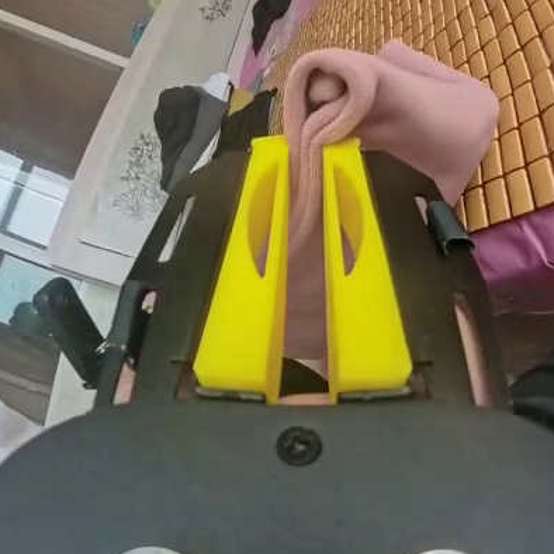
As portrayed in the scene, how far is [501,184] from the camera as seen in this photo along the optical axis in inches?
14.26

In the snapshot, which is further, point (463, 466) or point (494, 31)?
point (494, 31)

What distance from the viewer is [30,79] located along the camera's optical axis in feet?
5.530

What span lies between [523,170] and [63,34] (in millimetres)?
2352

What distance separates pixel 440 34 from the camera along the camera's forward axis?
481mm

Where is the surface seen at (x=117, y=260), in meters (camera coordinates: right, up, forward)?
(-0.675, 0.040, 1.638)

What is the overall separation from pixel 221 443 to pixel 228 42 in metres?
2.316

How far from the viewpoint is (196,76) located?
185.7cm

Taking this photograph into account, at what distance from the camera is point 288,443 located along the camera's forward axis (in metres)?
0.057

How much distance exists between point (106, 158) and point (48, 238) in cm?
45.5

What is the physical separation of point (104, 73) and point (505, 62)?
2.064 meters

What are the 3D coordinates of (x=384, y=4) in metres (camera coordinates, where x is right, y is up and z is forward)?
(0.234, 0.566, 0.679)

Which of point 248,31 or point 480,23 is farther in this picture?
point 248,31

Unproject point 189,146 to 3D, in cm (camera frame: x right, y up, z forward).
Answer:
(-29.7, 41.5, 123.9)

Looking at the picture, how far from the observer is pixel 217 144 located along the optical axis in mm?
1242

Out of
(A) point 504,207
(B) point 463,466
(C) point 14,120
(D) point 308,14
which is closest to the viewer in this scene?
(B) point 463,466

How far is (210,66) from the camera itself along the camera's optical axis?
188.8cm

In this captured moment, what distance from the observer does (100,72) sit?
1.811 metres

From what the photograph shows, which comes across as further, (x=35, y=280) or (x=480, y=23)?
(x=35, y=280)

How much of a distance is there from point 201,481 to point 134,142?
1900 millimetres

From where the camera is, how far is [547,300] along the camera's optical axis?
42.1 cm

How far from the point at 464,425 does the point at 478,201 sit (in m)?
0.397

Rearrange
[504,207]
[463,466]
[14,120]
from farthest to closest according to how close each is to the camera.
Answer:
[14,120], [504,207], [463,466]
